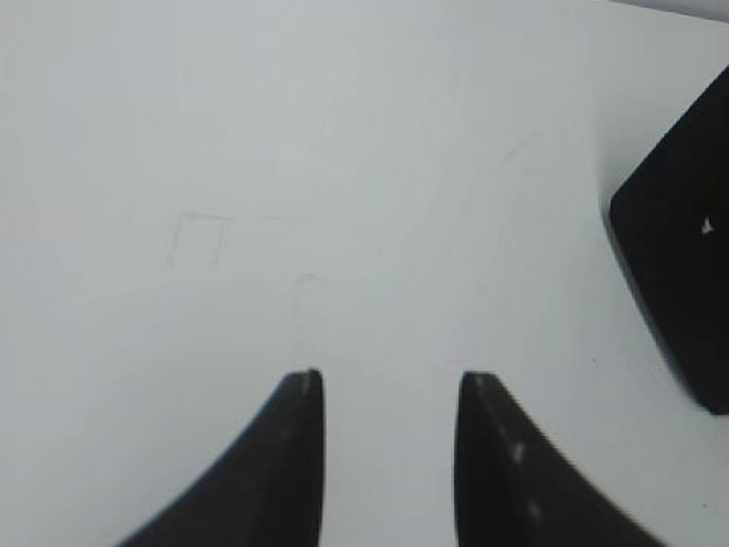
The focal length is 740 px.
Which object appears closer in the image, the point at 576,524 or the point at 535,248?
the point at 576,524

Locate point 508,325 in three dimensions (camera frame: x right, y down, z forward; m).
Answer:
(0.074, 0.027, 0.387)

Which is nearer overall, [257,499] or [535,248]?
[257,499]

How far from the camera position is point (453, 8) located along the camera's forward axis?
1.907 feet

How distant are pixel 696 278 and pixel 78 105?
357 mm

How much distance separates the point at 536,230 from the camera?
0.43 m

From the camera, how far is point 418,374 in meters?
0.36

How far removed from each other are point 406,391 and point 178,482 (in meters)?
0.11

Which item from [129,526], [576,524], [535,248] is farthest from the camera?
[535,248]

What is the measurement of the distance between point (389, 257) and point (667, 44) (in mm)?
343

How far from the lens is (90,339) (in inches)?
13.68

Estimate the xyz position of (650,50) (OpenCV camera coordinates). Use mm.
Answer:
(227, -176, 579)

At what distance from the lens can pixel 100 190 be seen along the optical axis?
0.40 m

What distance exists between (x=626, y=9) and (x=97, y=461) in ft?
1.76

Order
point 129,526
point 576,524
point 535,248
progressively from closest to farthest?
point 576,524 → point 129,526 → point 535,248

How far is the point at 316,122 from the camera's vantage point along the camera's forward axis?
1.531 ft

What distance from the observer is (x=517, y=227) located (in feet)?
1.42

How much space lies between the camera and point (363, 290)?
388 mm

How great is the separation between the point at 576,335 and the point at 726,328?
0.232 ft

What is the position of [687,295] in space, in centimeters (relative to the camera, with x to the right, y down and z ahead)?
(16.4, 1.1, 37.9)

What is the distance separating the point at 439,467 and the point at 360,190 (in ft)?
0.56

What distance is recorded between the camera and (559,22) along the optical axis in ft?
1.93

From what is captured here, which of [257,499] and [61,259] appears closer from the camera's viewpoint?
[257,499]
